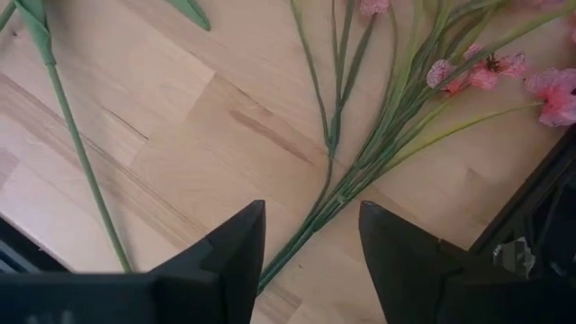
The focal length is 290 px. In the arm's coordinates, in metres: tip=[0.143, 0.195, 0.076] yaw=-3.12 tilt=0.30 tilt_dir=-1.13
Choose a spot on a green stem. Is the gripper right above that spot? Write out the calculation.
Green stem: at (52, 71)
Going straight down, the gripper lands at: (319, 176)
Error right in the image ≈ -0.189 m
Error up in the image ≈ 0.073 m
Image right, in the arm's axes = (cos(yaw), sin(yaw)) = (cos(-3.12), sin(-3.12)) = (-1.000, -0.022)
Image up, in the arm's axes = (-sin(yaw), cos(yaw)) = (0.022, -1.000)
Move = error right × image right + error up × image up = -0.189 × (-1.000, -0.022) + 0.073 × (0.022, -1.000) = (0.191, -0.069) m
Goal = tip + move = (0.143, 0.195) + (0.191, -0.069) = (0.334, 0.126) m
Distance to move = √(0.191² + (-0.069)²) = 0.203 m
Lined up (within 0.02 m)? 0.203 ≥ 0.02, so no
